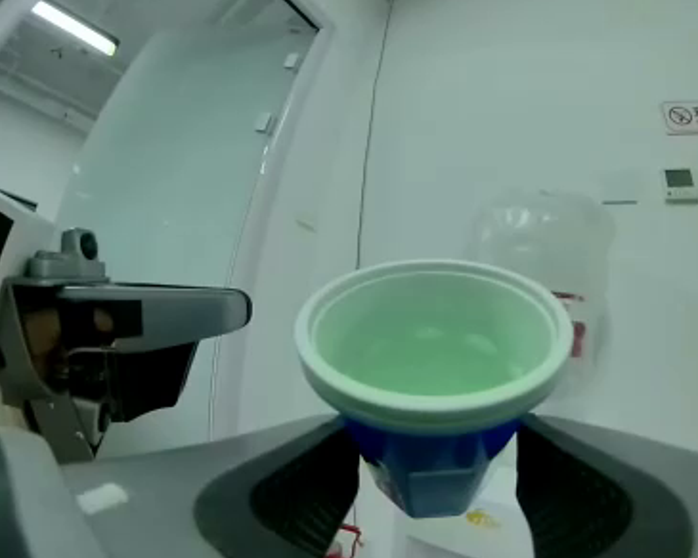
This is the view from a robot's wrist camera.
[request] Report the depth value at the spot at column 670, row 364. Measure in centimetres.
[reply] Approximately 34.8 cm.
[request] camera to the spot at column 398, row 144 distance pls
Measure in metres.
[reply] Approximately 0.995 m.
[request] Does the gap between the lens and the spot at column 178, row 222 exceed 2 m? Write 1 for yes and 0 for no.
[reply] 0
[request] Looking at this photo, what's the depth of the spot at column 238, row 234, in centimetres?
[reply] Approximately 100.5 cm.
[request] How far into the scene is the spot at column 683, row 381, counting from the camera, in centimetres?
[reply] Approximately 32.0 cm.
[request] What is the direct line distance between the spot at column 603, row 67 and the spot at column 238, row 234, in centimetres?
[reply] Approximately 132.1 cm.
